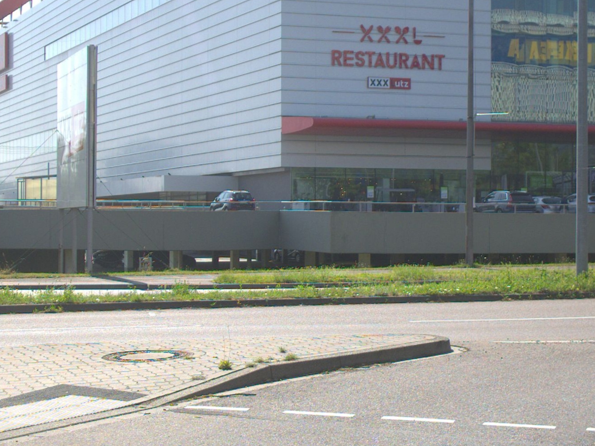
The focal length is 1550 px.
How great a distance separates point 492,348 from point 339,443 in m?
5.47

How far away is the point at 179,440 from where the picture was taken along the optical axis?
32.3ft

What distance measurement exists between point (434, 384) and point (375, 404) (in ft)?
4.43

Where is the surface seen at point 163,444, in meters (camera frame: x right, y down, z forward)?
(-0.82, 1.35, 9.54)

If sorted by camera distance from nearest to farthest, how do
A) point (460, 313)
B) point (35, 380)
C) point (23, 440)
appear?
1. point (23, 440)
2. point (35, 380)
3. point (460, 313)

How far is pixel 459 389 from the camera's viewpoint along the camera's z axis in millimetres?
12087

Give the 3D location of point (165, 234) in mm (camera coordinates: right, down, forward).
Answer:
(-4249, 368, 50061)

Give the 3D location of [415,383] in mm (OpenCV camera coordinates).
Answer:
(935, 1270, 12387)

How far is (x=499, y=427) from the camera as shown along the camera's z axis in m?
10.4

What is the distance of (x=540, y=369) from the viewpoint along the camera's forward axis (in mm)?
13396

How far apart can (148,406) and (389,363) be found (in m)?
3.09

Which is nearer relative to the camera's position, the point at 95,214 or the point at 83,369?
the point at 83,369

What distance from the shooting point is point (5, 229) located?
5050 cm

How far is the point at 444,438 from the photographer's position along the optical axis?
995 centimetres

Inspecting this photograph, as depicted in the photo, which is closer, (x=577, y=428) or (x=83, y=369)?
(x=577, y=428)

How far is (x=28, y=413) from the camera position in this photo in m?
10.7

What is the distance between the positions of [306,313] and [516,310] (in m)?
3.01

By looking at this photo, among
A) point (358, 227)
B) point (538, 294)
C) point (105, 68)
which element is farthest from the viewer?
point (358, 227)

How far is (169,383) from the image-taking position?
11858 mm

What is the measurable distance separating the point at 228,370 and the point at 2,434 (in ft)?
9.50

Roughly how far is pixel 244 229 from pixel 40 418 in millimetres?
40553

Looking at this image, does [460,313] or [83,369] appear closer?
[83,369]

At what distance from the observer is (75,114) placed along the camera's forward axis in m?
44.8
